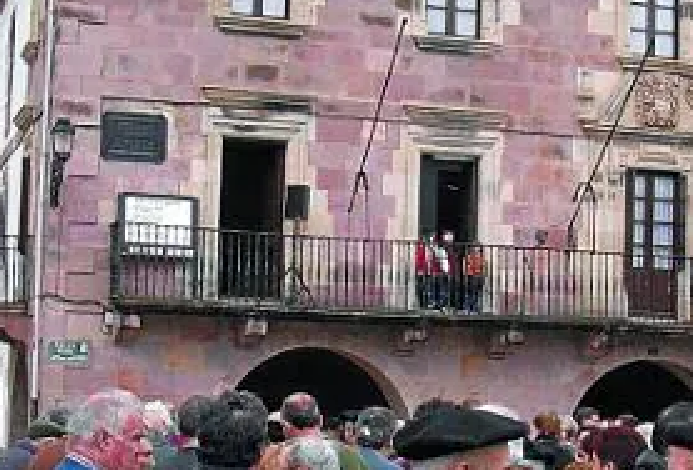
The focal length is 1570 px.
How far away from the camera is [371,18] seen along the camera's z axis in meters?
20.2

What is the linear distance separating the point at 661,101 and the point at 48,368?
8.77 meters

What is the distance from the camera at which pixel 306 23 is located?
19898 millimetres

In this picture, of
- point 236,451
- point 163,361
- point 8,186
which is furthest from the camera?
point 8,186

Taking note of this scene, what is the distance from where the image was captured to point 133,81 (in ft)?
63.2

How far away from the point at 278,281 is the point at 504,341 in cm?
298

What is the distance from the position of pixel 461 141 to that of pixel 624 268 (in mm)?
2771

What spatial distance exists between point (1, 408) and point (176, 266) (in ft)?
17.5

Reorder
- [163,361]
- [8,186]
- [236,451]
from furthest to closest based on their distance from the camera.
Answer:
[8,186] → [163,361] → [236,451]

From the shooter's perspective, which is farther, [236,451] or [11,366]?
[11,366]

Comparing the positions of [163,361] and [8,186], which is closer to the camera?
[163,361]

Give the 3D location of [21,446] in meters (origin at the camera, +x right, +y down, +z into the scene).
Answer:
(-1.97, 1.29, 9.67)

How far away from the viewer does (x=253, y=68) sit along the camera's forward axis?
777 inches

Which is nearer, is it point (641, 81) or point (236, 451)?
point (236, 451)

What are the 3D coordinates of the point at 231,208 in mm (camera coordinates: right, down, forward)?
(-1473, -332, 20505)

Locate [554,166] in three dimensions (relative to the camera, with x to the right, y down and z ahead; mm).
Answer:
(2734, -908, 20683)

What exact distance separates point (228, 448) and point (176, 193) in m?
13.9

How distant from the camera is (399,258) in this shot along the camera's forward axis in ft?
65.0

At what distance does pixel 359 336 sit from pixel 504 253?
2.23 meters

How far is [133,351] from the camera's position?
18905 millimetres

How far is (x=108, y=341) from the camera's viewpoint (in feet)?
61.8

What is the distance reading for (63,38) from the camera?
19047 mm

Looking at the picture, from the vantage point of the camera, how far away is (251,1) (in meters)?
19.9
